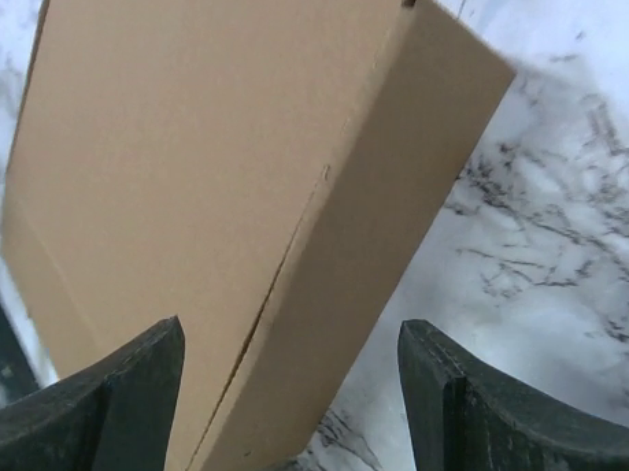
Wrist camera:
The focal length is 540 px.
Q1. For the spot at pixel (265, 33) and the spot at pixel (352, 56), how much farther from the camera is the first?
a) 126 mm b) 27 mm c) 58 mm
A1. b)

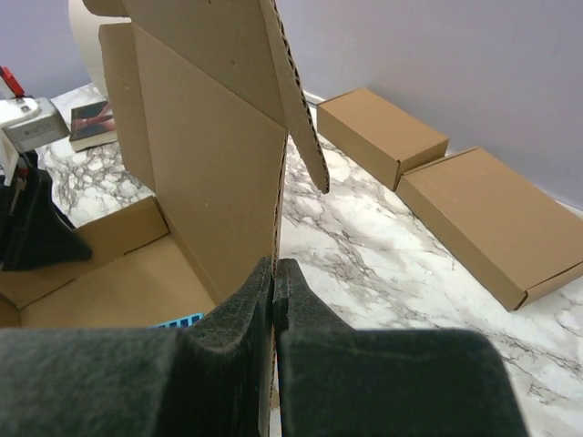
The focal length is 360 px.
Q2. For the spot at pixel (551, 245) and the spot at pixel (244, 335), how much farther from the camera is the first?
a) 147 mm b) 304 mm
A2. b)

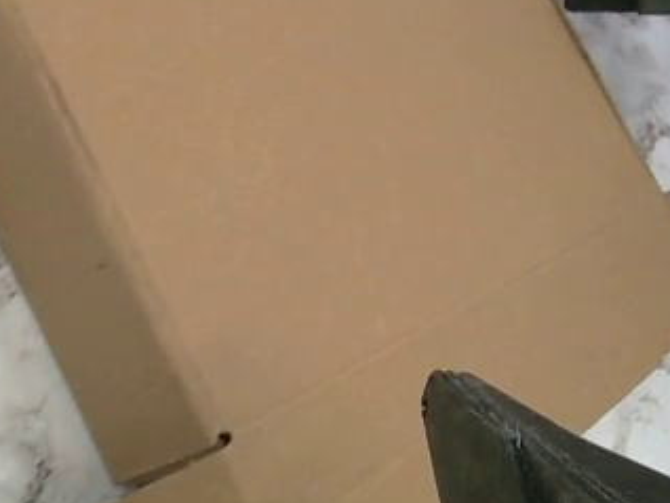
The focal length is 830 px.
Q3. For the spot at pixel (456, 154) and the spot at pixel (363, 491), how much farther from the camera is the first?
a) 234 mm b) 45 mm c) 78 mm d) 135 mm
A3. c)

